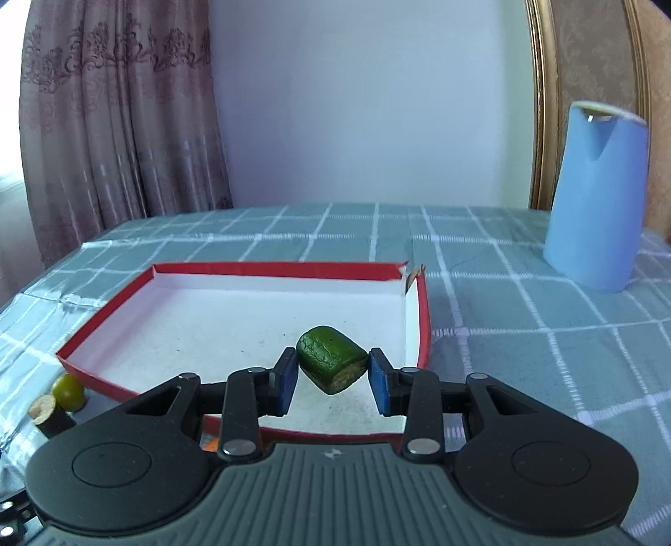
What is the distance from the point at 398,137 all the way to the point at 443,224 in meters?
0.608

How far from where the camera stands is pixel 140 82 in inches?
30.44

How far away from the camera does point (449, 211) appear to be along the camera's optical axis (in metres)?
0.555

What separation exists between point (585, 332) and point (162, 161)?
1.237 meters

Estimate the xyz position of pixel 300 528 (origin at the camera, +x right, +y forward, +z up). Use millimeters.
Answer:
(-5, 37, -38)

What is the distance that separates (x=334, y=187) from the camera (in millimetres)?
1145

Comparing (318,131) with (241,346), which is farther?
(318,131)

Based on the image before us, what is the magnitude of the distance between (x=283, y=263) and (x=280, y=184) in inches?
38.82

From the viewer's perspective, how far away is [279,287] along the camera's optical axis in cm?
33.7

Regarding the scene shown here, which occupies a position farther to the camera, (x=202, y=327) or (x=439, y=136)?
(x=439, y=136)

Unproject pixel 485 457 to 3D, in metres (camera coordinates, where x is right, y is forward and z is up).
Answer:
(0.030, 0.049, -0.035)

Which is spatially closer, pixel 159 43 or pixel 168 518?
pixel 168 518

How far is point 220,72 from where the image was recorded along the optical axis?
3.513 ft

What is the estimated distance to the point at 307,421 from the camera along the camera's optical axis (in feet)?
0.639

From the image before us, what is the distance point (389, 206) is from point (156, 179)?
2.801ft

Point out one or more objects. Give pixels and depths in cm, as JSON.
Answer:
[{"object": "green cucumber chunk", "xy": [329, 359], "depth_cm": 12.9}, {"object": "blue kettle", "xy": [596, 197], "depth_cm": 26.9}, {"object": "red box", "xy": [422, 319], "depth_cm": 24.1}]

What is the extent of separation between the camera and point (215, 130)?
1.205 metres

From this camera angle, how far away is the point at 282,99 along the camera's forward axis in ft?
3.442
